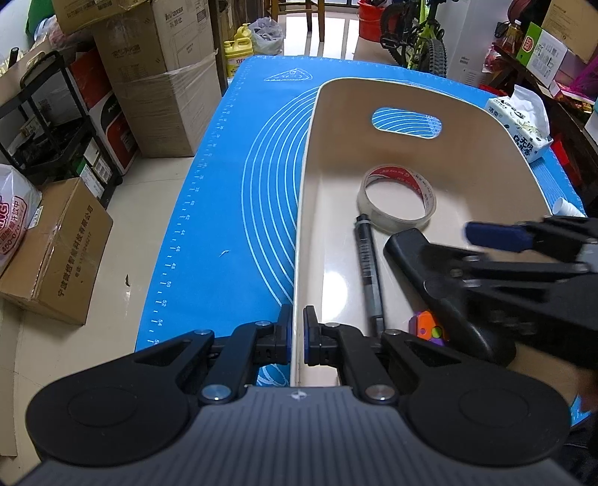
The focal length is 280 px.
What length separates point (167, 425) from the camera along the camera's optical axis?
0.138 ft

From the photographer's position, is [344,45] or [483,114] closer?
[483,114]

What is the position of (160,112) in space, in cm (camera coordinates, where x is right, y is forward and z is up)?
(-47.5, 78.4, 44.9)

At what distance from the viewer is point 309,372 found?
212 millimetres

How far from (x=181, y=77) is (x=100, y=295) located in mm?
736

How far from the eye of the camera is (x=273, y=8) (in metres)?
1.302

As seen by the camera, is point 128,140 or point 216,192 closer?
point 216,192

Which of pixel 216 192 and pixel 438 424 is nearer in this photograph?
pixel 438 424

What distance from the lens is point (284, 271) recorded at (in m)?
0.258

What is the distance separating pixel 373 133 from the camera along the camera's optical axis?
0.911 feet

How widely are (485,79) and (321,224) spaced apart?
1.438 m

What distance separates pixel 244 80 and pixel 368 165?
0.978 feet

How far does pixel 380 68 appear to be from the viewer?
47.7 centimetres

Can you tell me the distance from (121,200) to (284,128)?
0.819 metres

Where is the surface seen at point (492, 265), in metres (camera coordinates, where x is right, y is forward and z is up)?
(0.091, 0.109, -0.010)

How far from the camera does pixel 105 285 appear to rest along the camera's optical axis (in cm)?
70.9

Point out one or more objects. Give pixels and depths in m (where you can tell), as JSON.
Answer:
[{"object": "tissue pack", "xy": [520, 123], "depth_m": 0.339}, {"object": "beige bin", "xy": [486, 123], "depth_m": 0.226}, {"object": "blue mat", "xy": [232, 187], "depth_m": 0.306}, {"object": "small white bottle", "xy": [566, 208]}, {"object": "bicycle", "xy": [419, 37]}, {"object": "black marker", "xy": [368, 265], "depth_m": 0.250}]

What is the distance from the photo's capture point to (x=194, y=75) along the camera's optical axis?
79.5 centimetres
